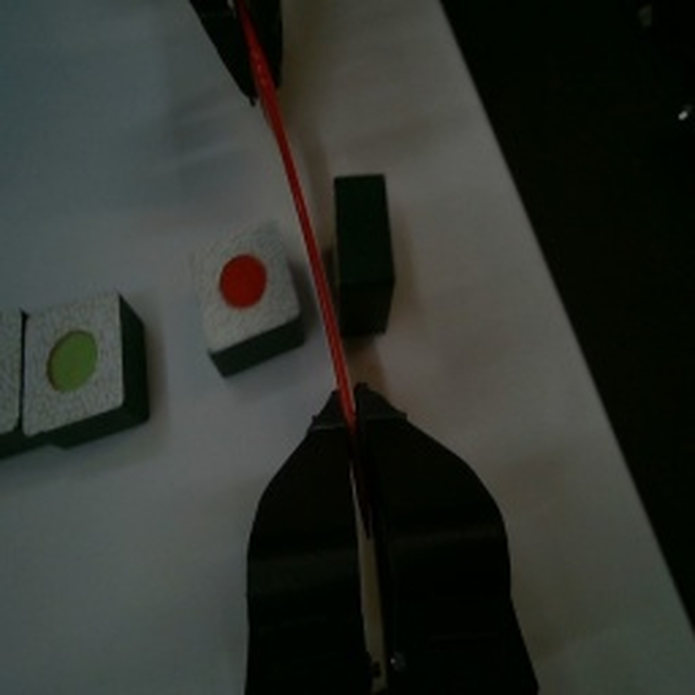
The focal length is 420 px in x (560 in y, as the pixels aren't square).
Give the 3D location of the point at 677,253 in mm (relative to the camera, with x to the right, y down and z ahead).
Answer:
(152, -35, 192)

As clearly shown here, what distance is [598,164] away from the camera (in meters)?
0.203

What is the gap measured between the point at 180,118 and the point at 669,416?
24.8 centimetres

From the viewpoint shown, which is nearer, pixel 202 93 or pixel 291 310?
pixel 291 310

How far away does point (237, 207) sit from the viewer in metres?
0.197

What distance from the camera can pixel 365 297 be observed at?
152 millimetres

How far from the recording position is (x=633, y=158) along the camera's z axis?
0.204m

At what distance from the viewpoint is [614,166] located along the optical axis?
20.3cm

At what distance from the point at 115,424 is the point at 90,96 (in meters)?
0.135

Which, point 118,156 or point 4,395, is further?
point 118,156

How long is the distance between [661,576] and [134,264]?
0.787ft

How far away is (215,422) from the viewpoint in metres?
0.173

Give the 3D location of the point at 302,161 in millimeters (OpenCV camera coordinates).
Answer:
(-22, -70, 203)

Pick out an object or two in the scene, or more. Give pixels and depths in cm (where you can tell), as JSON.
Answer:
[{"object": "dark end block", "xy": [362, 245], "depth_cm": 14.7}, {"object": "knife", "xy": [305, 218]}]

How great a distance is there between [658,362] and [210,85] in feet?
0.768

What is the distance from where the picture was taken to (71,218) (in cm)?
19.6

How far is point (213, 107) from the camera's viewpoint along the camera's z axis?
21.1cm
